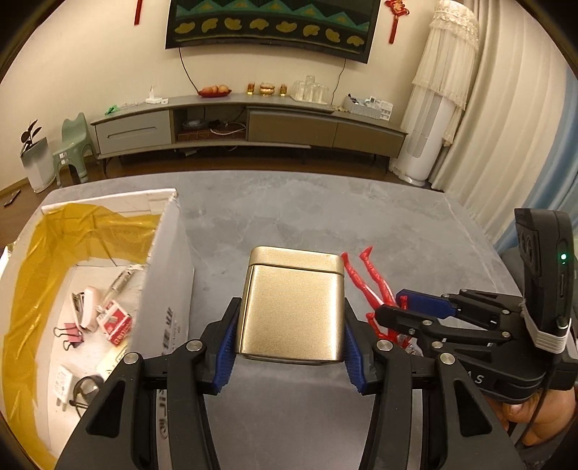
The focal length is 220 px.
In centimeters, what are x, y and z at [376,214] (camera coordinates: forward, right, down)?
(42.3, 17.8, -6.2)

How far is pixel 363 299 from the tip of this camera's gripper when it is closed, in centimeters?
18.3

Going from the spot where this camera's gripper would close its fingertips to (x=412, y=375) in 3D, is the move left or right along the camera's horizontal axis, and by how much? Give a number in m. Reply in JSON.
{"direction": "right", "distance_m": 0.046}

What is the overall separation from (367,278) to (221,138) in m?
1.343

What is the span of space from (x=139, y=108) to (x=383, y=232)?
61.99 inches

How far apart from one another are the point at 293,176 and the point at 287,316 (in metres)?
0.429

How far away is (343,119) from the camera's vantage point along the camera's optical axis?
127.1cm

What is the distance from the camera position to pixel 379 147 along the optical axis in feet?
4.746

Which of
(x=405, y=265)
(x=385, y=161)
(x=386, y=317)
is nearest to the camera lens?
(x=386, y=317)

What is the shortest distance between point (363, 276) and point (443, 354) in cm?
24.7

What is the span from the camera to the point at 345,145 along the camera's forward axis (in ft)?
4.602

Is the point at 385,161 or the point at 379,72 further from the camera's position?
the point at 385,161

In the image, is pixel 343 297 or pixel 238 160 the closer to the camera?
pixel 343 297

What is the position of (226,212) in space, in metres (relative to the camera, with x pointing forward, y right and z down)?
(0.361, -0.105, -0.054)

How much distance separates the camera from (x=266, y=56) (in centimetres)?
113.8

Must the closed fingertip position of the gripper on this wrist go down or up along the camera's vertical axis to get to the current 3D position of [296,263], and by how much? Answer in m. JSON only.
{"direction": "up", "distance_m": 0.027}

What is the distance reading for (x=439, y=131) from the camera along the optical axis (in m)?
1.274

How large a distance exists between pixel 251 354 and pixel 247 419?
151mm

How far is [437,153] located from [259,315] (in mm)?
2026

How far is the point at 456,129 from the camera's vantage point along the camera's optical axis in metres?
1.237

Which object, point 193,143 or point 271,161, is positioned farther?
point 271,161

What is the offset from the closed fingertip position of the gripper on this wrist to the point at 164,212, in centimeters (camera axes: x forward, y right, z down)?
(3.3, -10.3, -6.2)

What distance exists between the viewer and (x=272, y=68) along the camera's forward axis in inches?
47.95

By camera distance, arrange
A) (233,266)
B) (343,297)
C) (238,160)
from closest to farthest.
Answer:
(343,297) < (233,266) < (238,160)

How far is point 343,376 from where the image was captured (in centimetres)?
20.5

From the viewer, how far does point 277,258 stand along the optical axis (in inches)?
4.02

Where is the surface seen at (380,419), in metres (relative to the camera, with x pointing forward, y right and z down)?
(0.043, 0.025, 0.048)
